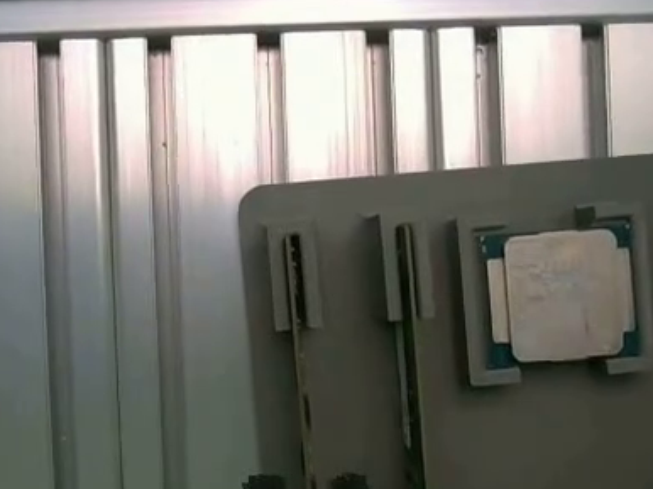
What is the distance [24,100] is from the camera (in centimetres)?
23.6

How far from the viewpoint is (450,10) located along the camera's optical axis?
0.835 ft

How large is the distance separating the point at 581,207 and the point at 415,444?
0.338 feet

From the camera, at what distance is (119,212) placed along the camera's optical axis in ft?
0.78

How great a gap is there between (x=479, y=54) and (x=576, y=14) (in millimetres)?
39

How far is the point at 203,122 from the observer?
24.3 cm

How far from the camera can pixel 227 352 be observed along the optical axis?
0.24m

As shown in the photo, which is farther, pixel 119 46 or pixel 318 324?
pixel 119 46

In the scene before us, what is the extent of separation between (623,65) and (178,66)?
16.5 centimetres

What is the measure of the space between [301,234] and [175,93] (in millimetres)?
77

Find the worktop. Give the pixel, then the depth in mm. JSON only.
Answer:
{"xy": [63, 283], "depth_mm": 236}

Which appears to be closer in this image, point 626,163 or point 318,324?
point 318,324

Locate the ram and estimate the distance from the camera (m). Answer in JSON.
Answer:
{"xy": [300, 368], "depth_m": 0.216}

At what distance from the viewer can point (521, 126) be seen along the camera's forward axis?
0.836 ft

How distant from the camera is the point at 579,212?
245 millimetres

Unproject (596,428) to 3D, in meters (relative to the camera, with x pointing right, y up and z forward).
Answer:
(0.096, -0.066, 0.244)

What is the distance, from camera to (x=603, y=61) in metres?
0.26

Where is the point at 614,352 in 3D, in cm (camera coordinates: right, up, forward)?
(9.7, -3.7, 23.2)

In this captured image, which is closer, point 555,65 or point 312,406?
point 312,406
